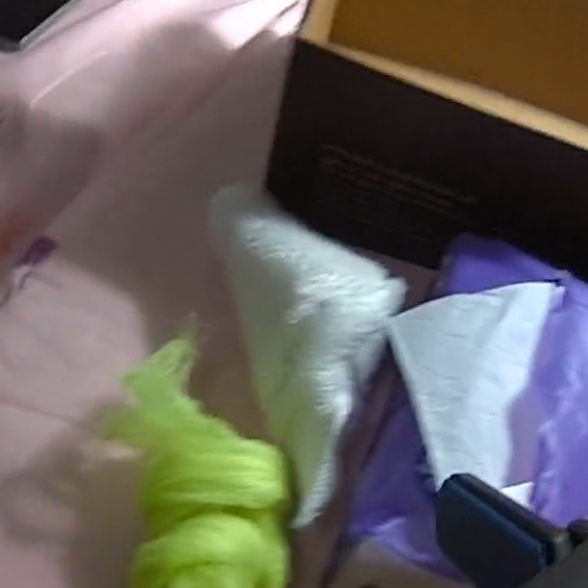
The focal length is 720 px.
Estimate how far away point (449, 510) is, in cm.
12.6
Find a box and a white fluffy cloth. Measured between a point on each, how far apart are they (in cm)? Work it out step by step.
Box: at (448, 148), depth ≈ 29.4 cm
White fluffy cloth: at (315, 304), depth ≈ 27.0 cm
Offset in the image plane ≈ 9.2 cm
Depth offset = 29.4 - 27.0 = 2.4 cm
Straight-line distance = √(offset in the image plane² + depth offset²) = √(9.2² + 2.4²) = 9.5 cm
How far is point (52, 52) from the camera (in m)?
0.478
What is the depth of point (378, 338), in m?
0.265
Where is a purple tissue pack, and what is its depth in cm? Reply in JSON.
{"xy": [390, 570], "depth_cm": 21.4}
